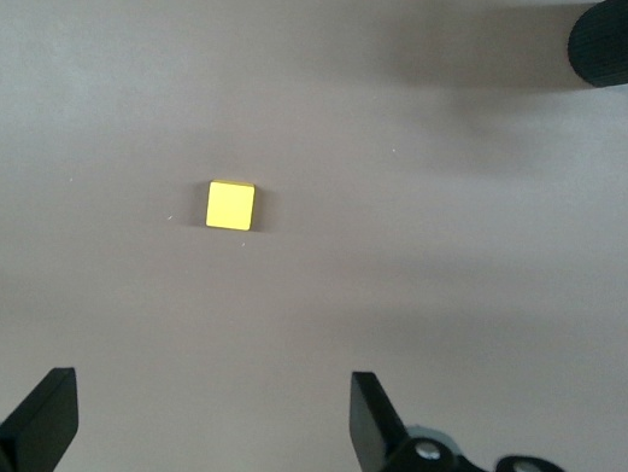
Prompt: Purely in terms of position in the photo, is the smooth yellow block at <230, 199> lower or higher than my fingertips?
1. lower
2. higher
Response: 2

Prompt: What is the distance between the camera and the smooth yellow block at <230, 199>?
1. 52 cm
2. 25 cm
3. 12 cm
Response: 1

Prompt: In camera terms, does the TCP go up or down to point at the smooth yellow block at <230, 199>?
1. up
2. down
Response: 1

